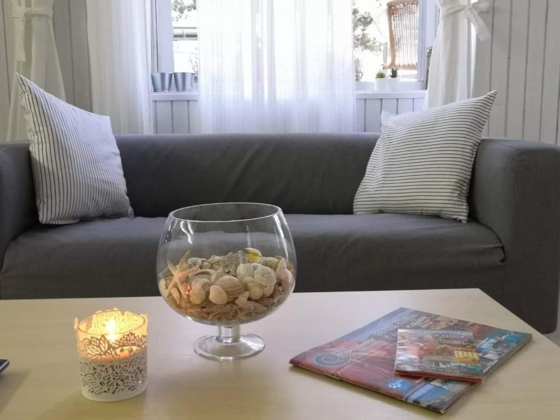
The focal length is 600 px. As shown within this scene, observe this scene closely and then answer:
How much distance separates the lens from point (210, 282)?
0.79 meters

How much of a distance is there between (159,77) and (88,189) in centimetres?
116

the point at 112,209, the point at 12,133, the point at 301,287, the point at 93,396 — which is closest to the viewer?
the point at 93,396

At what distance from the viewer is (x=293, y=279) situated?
0.88 metres

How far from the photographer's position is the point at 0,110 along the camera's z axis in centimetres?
281

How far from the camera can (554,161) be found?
1746 millimetres

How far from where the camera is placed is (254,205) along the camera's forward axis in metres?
0.91

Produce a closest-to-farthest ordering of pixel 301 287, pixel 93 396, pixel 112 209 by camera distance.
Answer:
1. pixel 93 396
2. pixel 301 287
3. pixel 112 209

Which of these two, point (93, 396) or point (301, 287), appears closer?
point (93, 396)

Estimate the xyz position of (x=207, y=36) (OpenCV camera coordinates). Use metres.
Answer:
(-0.32, -0.77, 2.65)

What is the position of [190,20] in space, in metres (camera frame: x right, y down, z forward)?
(-0.45, -0.96, 3.02)

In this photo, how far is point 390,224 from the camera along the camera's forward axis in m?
1.84

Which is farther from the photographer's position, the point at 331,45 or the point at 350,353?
the point at 331,45

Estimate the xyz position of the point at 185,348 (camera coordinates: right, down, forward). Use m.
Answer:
(-0.14, 0.21, 0.90)

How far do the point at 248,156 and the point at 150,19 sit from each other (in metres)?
1.12

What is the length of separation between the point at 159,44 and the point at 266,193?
47.2 inches

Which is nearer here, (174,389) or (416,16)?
(174,389)

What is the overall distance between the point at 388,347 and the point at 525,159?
3.58 feet

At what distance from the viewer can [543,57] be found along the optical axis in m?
2.79

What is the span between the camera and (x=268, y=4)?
2.66 m

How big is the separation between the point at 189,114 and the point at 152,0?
0.62 meters

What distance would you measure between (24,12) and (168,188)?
3.57 ft

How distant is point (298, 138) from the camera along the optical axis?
2.37m
